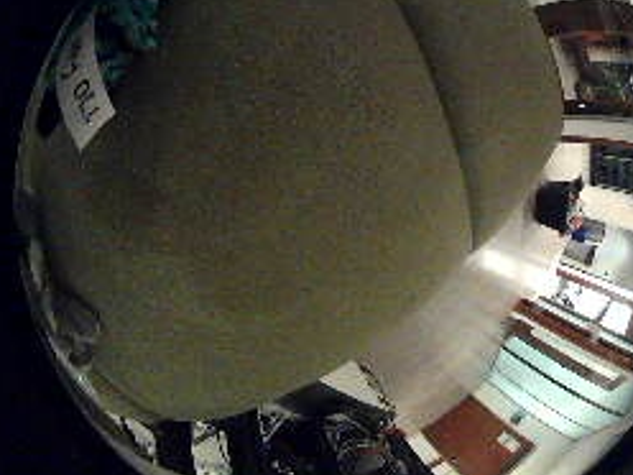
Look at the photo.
> Depth to point column 276, row 85, please. Measure in cm. Format: JSON
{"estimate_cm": 8.5}
> Give an estimate of the distance between point column 460, row 157 and point column 361, row 346. Measure in cm. Format: JSON
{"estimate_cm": 20.2}
> How far from the camera would you say point column 460, row 157 is (cm)? Format: JSON
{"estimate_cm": 12.5}
> How far into the scene is point column 361, row 346, counting from the camera (cm)? Format: JSON
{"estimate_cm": 17.6}
> Q: distance between point column 353, row 192 and point column 276, row 85 (cm)? Format: JSON
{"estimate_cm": 7.8}
